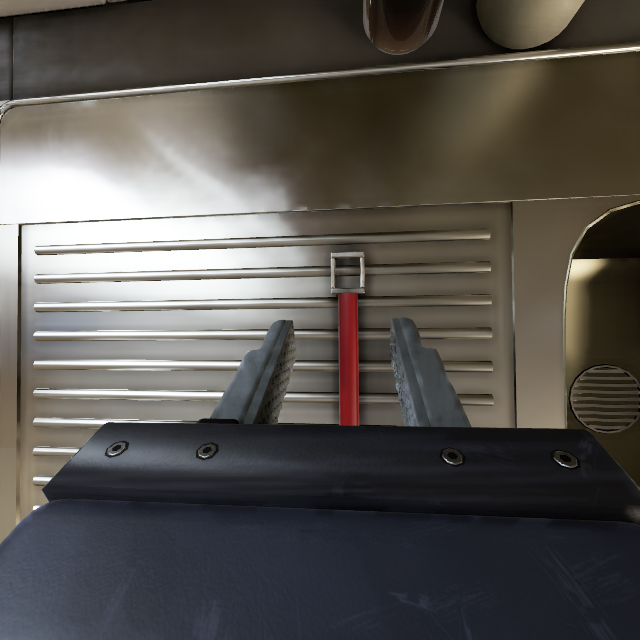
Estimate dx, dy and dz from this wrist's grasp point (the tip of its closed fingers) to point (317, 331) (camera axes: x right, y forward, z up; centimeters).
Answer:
(-1.3, 8.3, 0.0)

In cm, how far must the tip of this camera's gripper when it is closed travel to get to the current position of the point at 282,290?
10.2

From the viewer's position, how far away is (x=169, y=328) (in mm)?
262

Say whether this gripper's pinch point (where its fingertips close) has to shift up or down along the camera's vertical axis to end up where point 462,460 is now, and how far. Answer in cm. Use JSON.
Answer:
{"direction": "down", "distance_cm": 1.9}

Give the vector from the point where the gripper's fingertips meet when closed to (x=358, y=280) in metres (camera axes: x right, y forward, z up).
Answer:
(0.018, 0.083, 0.037)

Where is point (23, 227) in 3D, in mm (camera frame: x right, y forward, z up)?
(-246, 277, 77)

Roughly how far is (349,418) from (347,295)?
8.6 cm

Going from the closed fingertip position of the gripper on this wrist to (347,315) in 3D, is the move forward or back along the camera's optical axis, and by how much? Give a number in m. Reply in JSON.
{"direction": "forward", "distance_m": 0.069}

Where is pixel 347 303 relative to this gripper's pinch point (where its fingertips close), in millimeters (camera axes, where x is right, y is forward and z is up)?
(8, 70, 20)

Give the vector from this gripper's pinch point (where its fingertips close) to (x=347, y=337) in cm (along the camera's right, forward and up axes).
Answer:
(0.8, 6.9, -0.4)

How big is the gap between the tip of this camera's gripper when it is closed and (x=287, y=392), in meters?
0.104

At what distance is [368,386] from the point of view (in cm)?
24.4

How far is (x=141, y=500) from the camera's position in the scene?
0.063m

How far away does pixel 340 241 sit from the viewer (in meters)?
0.246

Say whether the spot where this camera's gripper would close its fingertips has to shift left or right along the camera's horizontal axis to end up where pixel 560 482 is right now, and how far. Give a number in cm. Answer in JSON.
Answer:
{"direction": "right", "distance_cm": 3.2}

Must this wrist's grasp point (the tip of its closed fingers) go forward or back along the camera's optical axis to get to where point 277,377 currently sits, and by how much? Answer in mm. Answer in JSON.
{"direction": "back", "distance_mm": 39}

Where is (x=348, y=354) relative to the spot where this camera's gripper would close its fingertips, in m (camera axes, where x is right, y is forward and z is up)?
(0.009, 0.069, -0.016)

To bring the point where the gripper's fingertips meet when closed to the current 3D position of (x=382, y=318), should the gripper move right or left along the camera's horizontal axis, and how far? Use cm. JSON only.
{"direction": "right", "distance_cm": 3.5}
